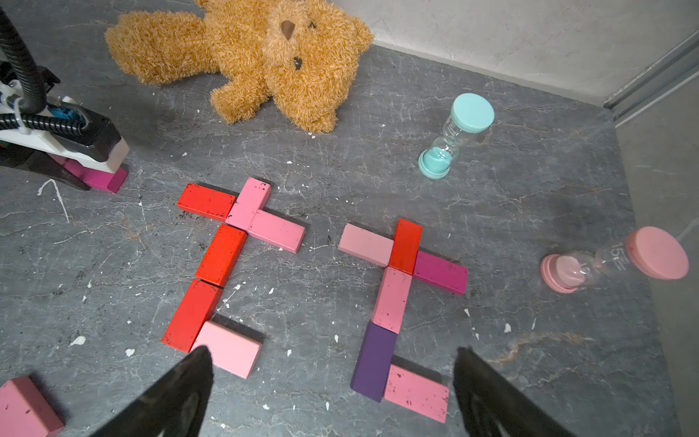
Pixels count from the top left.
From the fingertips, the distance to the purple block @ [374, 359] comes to 17.2 cm.
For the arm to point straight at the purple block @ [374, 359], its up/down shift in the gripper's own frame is 13.7 cm down.
